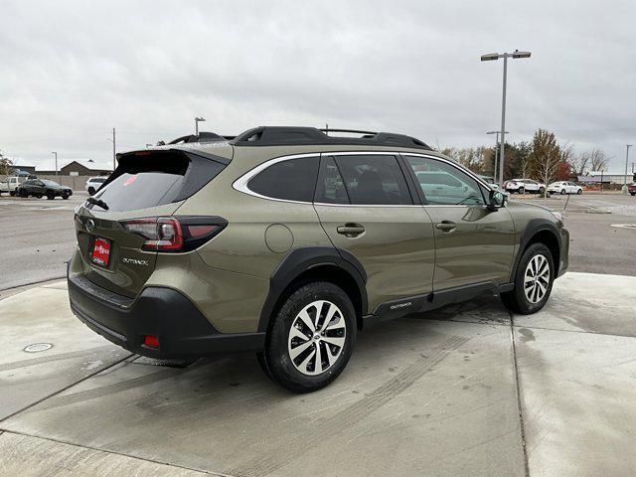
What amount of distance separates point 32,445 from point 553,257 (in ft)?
16.7

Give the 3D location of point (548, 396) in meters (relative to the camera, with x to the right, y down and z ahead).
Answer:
(1.55, 1.06, 3.49)

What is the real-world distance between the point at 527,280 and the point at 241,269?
11.2 ft

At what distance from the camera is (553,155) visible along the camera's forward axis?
171 feet

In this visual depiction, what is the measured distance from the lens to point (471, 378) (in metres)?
3.80

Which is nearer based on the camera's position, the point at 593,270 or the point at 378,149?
the point at 378,149

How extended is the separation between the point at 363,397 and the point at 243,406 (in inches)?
31.6

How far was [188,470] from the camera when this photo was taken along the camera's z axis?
2.66 meters

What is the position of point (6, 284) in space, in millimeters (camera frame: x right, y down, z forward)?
(-4258, 632, 7059)

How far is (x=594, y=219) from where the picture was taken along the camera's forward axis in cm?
1948

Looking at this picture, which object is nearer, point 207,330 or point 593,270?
point 207,330

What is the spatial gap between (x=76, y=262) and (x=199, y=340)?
1.48 m

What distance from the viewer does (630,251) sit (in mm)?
10203

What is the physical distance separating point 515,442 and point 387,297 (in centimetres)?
134

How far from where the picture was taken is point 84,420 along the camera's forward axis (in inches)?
126

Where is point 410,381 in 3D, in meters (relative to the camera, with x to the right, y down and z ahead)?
(0.68, 1.04, 3.76)

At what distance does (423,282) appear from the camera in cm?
414

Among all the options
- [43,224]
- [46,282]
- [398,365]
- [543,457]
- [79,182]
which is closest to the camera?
[543,457]

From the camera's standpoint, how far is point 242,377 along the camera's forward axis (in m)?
3.89

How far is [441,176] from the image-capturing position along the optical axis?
4.62 meters

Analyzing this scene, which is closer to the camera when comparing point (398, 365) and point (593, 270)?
point (398, 365)

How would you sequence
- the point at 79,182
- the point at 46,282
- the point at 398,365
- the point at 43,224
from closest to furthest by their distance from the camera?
the point at 398,365 → the point at 46,282 → the point at 43,224 → the point at 79,182

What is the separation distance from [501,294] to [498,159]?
62.6 m
